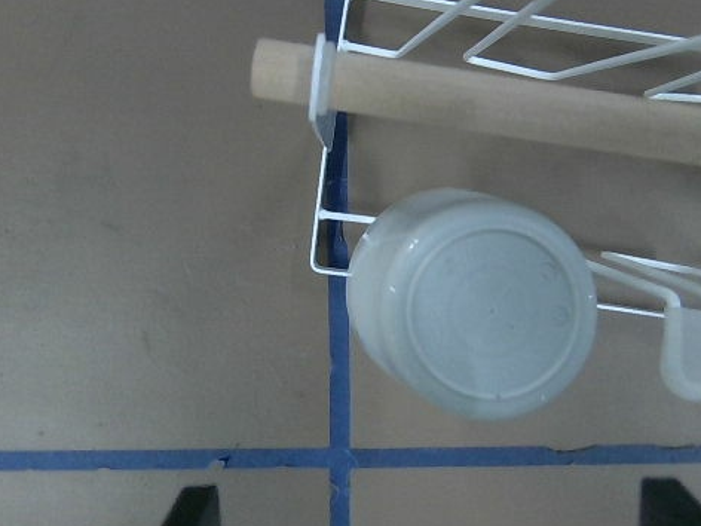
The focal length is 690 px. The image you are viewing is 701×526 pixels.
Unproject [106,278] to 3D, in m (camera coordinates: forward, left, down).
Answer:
(0.338, 0.118, 0.007)

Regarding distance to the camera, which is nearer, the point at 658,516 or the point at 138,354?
the point at 658,516

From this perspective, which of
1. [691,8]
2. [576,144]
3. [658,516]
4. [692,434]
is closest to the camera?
[658,516]

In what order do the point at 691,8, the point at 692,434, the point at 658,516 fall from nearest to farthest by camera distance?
the point at 658,516, the point at 691,8, the point at 692,434

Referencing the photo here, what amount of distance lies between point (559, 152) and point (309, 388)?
0.551 ft

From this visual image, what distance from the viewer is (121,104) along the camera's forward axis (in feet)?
1.075

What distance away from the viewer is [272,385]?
0.344 meters

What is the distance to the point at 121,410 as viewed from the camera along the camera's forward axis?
345mm

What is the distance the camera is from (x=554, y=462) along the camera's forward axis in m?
0.347

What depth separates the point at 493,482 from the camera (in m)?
0.349

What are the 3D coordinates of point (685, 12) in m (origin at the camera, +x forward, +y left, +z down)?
(0.320, -0.159, -0.119)

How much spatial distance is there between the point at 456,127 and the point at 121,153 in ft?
0.716

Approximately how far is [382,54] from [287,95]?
0.572ft

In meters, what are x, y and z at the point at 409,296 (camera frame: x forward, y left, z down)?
(0.177, -0.015, 0.009)

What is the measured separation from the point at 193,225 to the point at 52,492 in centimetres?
15.2

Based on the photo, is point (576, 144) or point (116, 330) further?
point (116, 330)

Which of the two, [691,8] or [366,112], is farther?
[691,8]

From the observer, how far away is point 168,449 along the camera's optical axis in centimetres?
34.7

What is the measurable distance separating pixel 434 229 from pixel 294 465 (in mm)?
209

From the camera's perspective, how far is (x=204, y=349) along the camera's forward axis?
1.121ft

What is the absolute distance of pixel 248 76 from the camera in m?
0.326

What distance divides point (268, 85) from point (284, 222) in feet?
0.586

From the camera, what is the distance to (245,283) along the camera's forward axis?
33.8 cm
